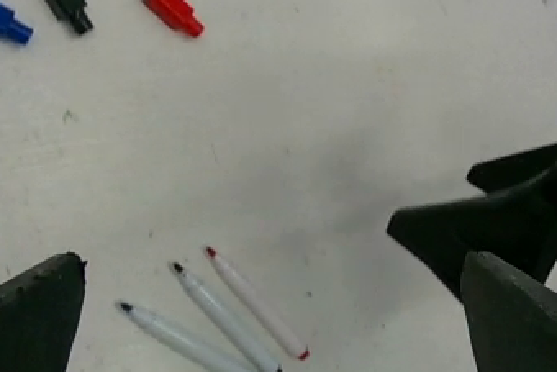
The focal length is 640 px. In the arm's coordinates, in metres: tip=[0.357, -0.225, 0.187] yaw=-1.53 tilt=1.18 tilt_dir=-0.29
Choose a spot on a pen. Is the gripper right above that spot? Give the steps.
Pen: at (205, 300)
Spot straight below the gripper: (44, 283)
Offset right in the image: about 0.081 m
Offset up in the image: about -0.007 m
Image right, in the arm's axes = (cos(yaw), sin(yaw)) = (cos(-1.53), sin(-1.53)) = (0.041, -0.999)
Image up, in the arm's axes = (-sin(yaw), cos(yaw)) = (0.999, 0.041)
Move = offset right * image right + offset up * image up = 0.081 * (0.041, -0.999) + (-0.007) * (0.999, 0.041) = (-0.004, -0.081) m
New position = tip + move = (0.357, -0.225) + (-0.004, -0.081) = (0.353, -0.306) m
Distance to move = sqrt((-0.004)^2 + (-0.081)^2) = 0.081 m
Lined up (within 0.02 m)? 0.081 >= 0.02, so no
